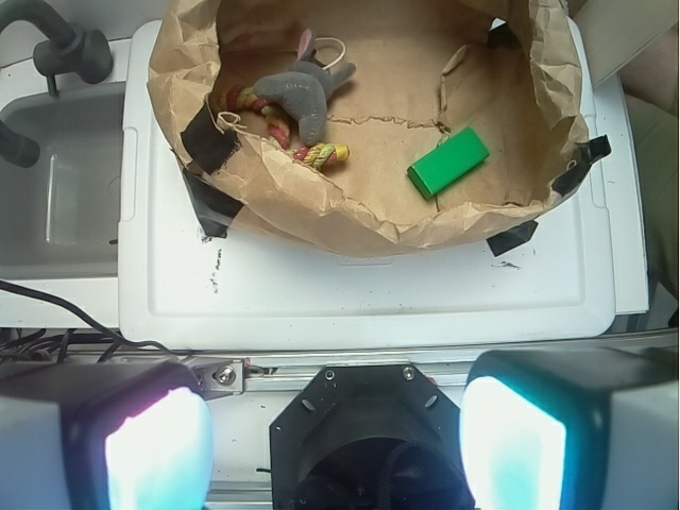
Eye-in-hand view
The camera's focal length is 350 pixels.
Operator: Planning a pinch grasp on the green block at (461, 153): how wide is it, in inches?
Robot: 1.1
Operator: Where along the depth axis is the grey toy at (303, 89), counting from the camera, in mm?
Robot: 245
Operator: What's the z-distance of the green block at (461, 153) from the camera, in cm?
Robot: 27.0
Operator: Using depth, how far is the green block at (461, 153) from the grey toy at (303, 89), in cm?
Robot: 13.0
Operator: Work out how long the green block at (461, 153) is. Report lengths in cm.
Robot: 6.3
